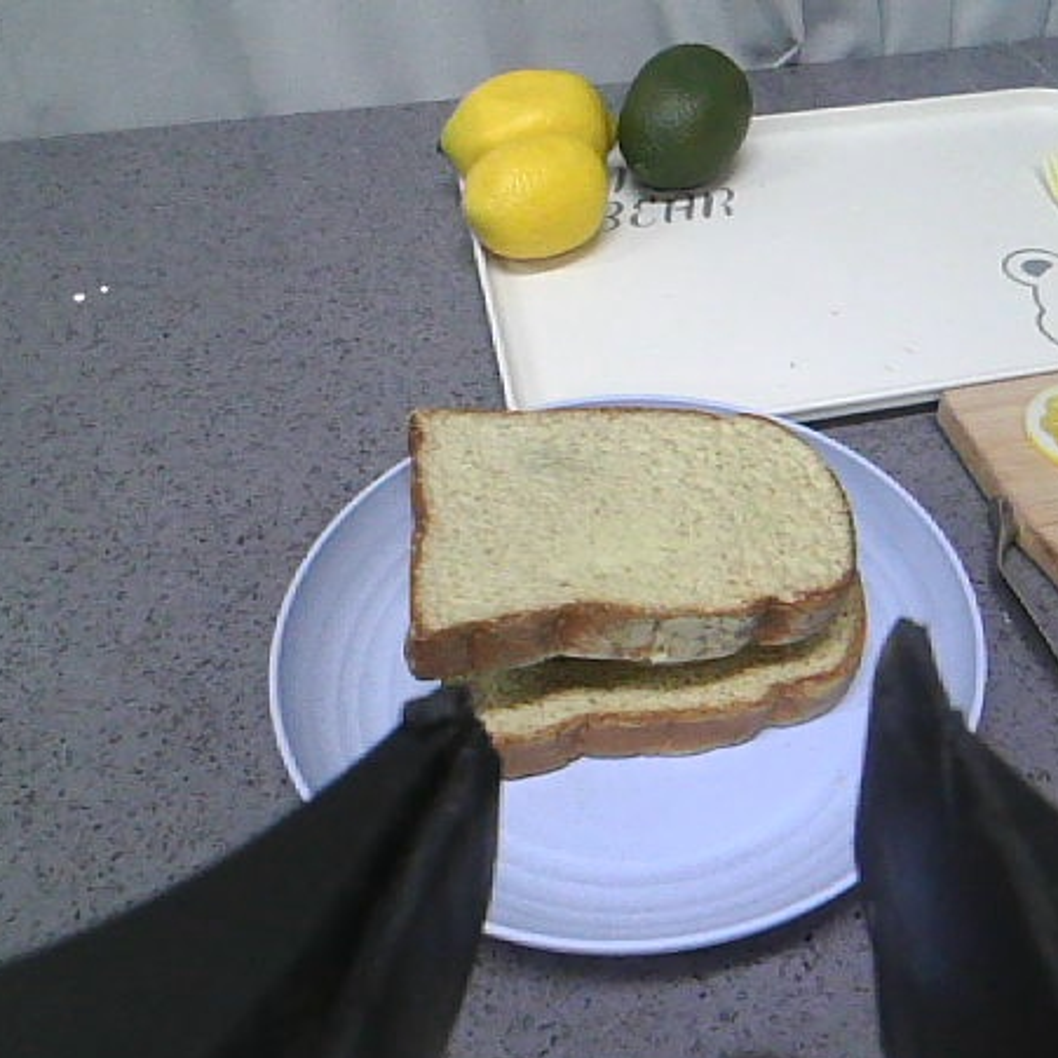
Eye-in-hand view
Could a parallel gripper set to 70 mm close around the bread at pixel (615, 533)?
[a] Yes
[b] No
Answer:
[b] No
